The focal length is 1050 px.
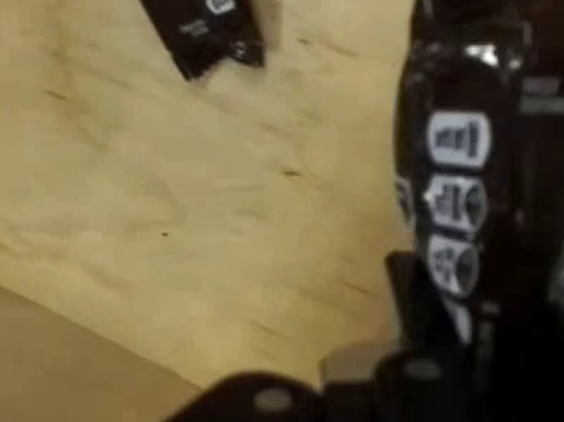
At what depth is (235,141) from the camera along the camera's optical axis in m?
0.37

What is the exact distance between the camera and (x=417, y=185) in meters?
0.14

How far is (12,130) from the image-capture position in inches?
15.17

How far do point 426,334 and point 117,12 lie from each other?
24.6 cm

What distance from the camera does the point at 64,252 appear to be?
40.5 cm

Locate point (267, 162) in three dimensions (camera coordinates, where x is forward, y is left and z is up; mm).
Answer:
(373, 5, 17)

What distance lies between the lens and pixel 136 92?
370 millimetres

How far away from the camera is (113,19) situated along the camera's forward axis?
359 millimetres

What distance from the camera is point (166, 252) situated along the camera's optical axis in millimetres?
397

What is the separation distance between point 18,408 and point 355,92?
16.0cm

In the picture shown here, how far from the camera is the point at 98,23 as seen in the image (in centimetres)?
36.1

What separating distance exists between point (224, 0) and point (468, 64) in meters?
0.21

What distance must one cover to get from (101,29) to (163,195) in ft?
0.21

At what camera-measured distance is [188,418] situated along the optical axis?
11.8 cm

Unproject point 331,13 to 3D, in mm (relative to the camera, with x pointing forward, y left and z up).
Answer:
(345, -16, 65)

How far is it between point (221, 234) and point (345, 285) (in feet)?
0.16

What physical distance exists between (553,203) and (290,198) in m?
0.24

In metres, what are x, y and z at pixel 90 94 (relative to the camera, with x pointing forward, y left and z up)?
(0.373, 0.068, 0.041)
